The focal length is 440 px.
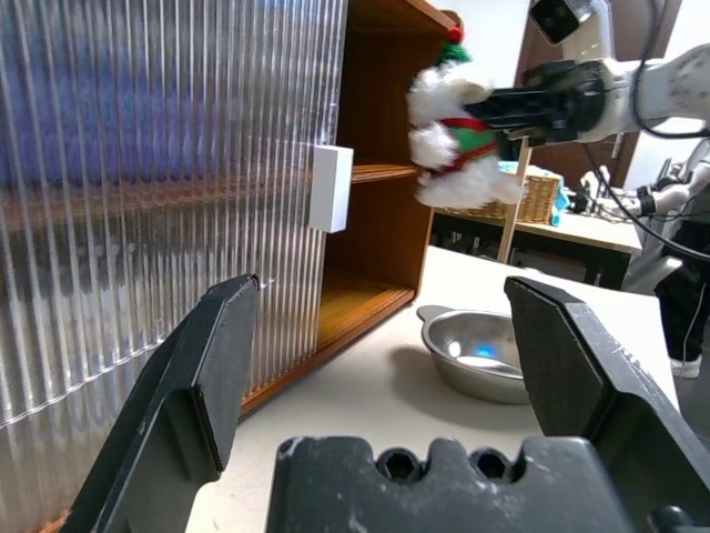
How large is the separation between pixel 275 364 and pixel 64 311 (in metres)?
0.17

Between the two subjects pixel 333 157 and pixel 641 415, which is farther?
pixel 333 157

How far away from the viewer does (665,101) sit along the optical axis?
35.7 cm

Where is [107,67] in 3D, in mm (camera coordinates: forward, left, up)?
(186, 106, 86)

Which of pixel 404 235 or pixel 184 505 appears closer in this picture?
pixel 184 505

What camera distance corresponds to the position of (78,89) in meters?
0.18

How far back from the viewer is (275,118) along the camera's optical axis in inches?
11.05

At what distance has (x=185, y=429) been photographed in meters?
0.07

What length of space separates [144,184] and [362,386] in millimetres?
225

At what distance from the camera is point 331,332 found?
1.360 ft

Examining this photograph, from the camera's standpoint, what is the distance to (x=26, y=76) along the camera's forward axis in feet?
0.53

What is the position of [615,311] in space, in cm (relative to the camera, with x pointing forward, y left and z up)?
(60.0, -35.9, -5.9)

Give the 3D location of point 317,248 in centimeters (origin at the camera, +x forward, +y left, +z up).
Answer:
(35.1, 3.0, 1.6)

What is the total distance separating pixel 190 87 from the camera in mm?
222

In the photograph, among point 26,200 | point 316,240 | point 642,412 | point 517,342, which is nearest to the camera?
point 642,412

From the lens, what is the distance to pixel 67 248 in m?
0.19

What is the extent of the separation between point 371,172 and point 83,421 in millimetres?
292

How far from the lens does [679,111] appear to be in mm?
357

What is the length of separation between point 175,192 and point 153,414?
0.618ft

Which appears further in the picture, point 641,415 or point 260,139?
point 260,139

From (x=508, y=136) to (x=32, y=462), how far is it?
0.38m

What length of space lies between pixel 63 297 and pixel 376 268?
0.42 m

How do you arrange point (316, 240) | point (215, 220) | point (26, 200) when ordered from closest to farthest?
point (26, 200) → point (215, 220) → point (316, 240)
